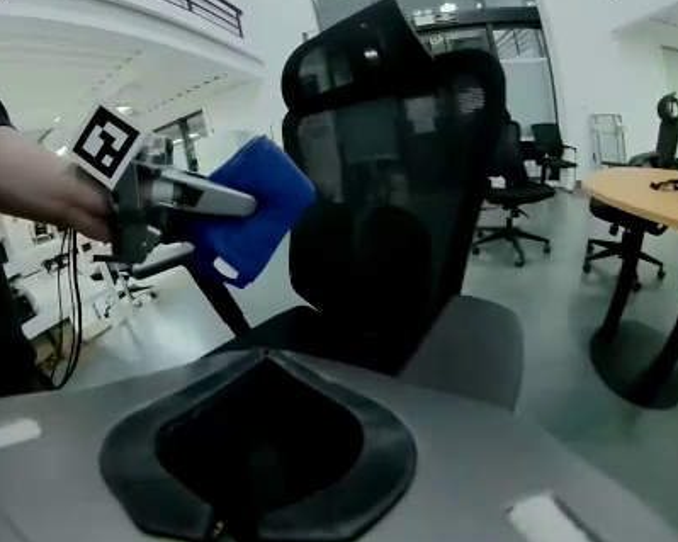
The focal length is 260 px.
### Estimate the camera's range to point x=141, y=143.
approximately 15.7 centimeters

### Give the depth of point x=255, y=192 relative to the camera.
approximately 24.4 centimeters

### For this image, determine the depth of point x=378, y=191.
approximately 46.9 centimeters

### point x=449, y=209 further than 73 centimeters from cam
no

